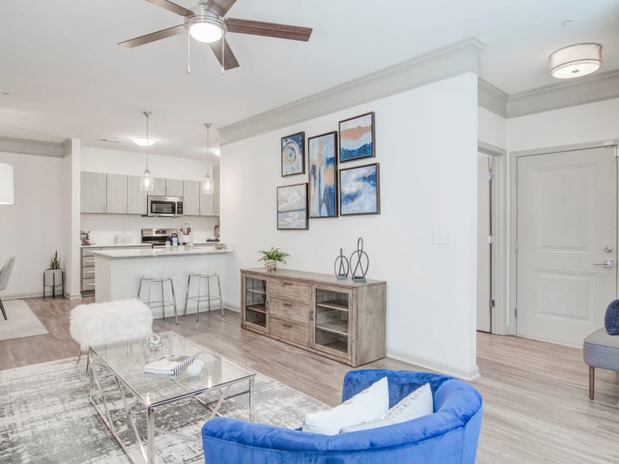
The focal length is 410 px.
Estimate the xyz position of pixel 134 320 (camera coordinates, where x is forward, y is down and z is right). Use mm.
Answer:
(3133, 679, -1345)

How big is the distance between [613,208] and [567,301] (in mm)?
1028

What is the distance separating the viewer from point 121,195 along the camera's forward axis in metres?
7.55

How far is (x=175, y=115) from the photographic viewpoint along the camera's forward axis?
214 inches

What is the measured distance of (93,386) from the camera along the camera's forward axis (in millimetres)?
3087

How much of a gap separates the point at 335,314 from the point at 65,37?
10.6 feet

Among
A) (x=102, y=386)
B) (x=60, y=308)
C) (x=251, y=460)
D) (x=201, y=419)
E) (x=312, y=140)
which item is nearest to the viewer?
(x=251, y=460)

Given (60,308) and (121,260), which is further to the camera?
(60,308)

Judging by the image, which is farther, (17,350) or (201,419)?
(17,350)

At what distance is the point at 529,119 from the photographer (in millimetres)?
4427

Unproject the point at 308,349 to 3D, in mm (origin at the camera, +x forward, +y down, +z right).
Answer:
(4040, 1168, -14)

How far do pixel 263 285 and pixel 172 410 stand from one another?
2.12 meters

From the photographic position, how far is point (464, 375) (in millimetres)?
3319

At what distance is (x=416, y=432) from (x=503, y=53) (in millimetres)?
3486

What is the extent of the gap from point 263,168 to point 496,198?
2.90m

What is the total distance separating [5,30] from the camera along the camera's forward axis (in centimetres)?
312

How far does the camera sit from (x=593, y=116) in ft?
13.1

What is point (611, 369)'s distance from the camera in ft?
9.18

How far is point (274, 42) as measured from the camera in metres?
3.35

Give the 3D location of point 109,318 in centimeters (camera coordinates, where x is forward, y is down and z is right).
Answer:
(303, 64, -149)

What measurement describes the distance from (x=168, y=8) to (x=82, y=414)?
2.55 m

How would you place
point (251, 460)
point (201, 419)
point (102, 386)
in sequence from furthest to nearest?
point (102, 386) > point (201, 419) > point (251, 460)

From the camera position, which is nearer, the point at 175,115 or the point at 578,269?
the point at 578,269
